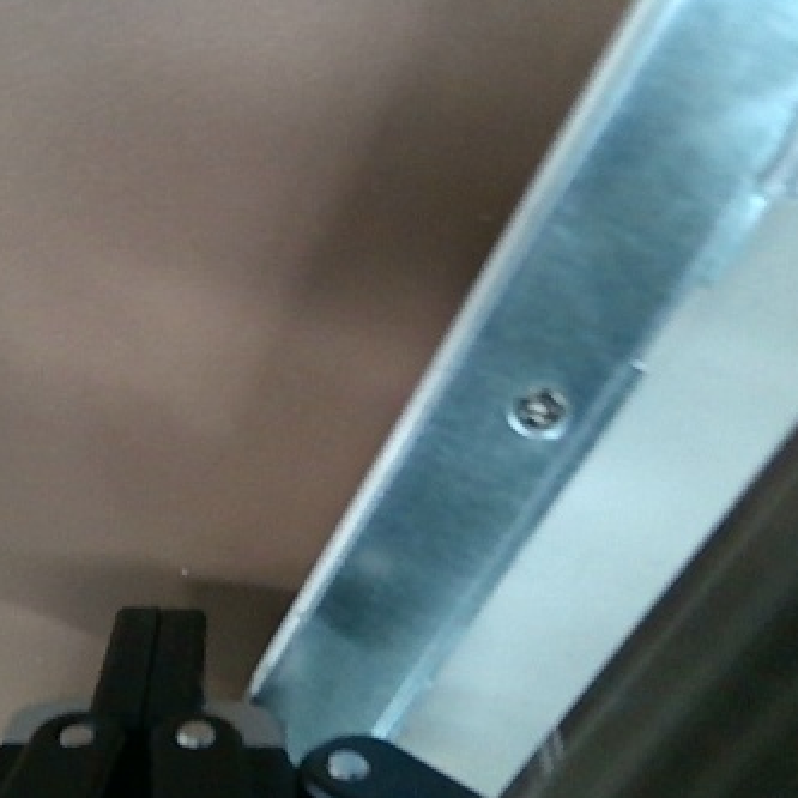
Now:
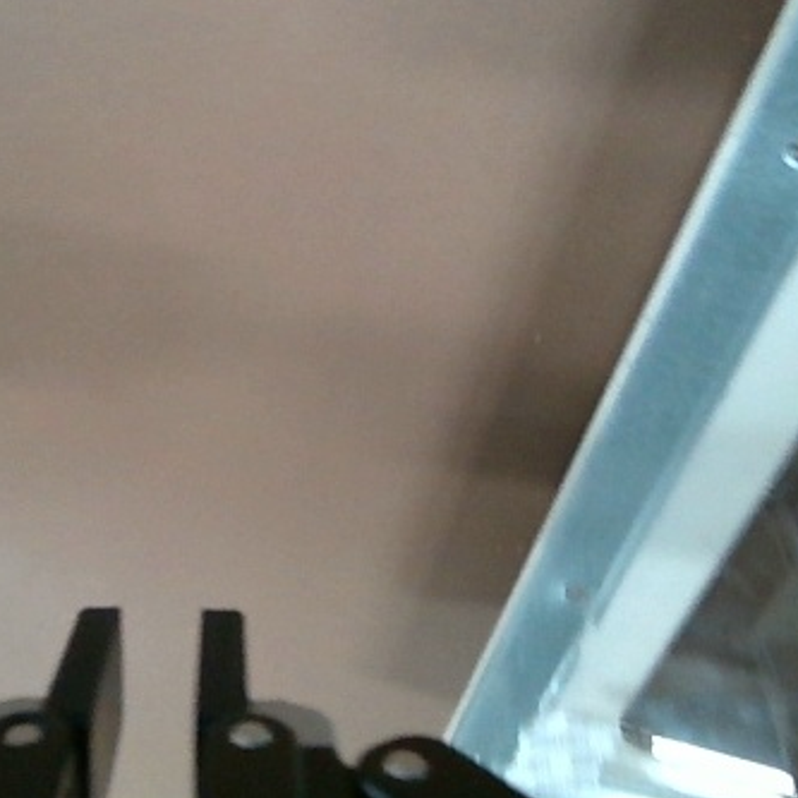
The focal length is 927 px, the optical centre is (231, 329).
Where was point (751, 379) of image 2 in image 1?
[437, 722]
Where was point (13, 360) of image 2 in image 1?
out of view
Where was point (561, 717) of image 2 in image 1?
out of view
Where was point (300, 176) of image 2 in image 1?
out of view
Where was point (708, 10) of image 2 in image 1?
[440, 173]
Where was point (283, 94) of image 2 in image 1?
out of view
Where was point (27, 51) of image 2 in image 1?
out of view
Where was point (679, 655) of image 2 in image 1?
out of view
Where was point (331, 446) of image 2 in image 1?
out of view
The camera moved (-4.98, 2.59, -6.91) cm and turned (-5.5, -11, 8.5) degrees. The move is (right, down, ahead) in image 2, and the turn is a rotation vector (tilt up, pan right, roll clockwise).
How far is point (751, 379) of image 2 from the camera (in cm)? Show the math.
Same point in image 1: (437, 722)
Lens distortion: small
With the camera's turn undone = (437, 722) rotated by (5.5, 11, -8.5) degrees = (676, 595)
Parallax in y = 595 - 379 = 216 px
Pixels from centre = 595 - 329 = 266 px
Depth = (focal length × move down - pixels from centre × move ahead) / parallax = (927 × 2.59 - 266 × (-6.91)) / 216 = (2400.93 - (-1838.06)) / 216 = 4238.99 / 216 = 19.6 cm
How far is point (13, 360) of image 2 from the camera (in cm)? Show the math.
Same point in image 1: out of view, so can't triangulate
Depth ≈ 27.6 cm
